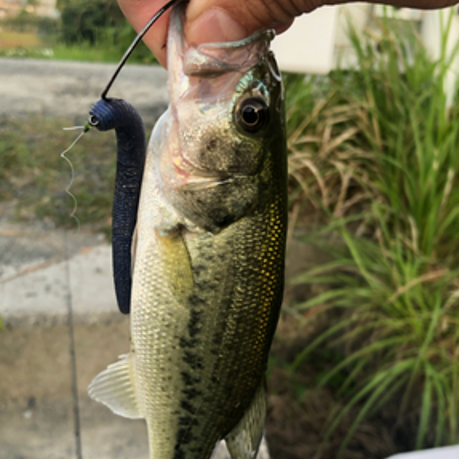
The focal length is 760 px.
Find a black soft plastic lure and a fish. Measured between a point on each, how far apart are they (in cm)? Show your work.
Black soft plastic lure: at (127, 170), depth: about 25.1 cm
Fish: at (203, 287), depth: about 26.1 cm
Gap across the image: about 4.6 cm
Depth gap = 26.1 - 25.1 = 1.0 cm
Distance = sqrt(gap across the image^2 + depth gap^2) = sqrt(4.6^2 + 1.0^2) = 4.7 cm
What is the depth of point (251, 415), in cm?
28.3
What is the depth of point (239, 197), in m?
0.260
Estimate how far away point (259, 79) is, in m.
0.254
